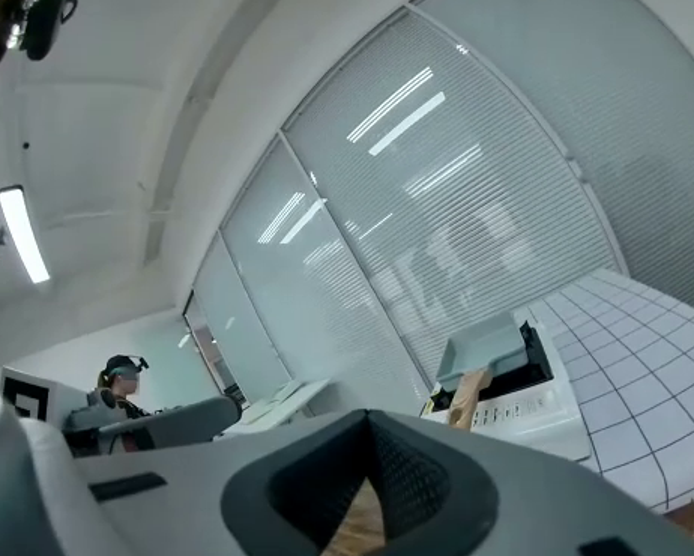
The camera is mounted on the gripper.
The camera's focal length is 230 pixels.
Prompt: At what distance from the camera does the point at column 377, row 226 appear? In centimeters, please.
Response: 112.1 centimeters

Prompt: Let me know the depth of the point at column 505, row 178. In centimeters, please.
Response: 74.6 centimeters

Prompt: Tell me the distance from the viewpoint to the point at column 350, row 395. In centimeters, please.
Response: 140.6 centimeters

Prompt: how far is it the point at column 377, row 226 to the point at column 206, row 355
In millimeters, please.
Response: 3212 millimeters

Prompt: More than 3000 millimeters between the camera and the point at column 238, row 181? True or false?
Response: False

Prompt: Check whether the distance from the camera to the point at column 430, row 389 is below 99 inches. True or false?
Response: True

